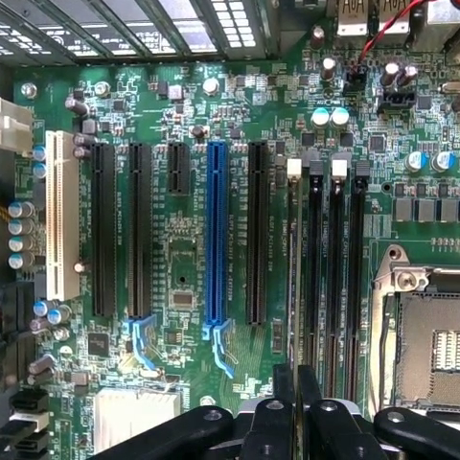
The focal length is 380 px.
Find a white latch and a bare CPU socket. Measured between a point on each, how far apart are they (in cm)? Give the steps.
White latch: pixel (293, 169), depth ~ 17.6 cm
Bare CPU socket: pixel (450, 335), depth ~ 18.4 cm
Gap in the image plane ~ 11.2 cm
Depth gap = 18.4 - 17.6 = 0.8 cm
Distance = sqrt(gap in the image plane**2 + depth gap**2) = sqrt(11.2**2 + 0.8**2) = 11.2 cm
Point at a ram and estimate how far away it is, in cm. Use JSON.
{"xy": [293, 287], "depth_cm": 19.1}
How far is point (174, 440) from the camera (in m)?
0.08
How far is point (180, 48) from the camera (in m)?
0.18
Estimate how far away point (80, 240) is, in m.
0.20
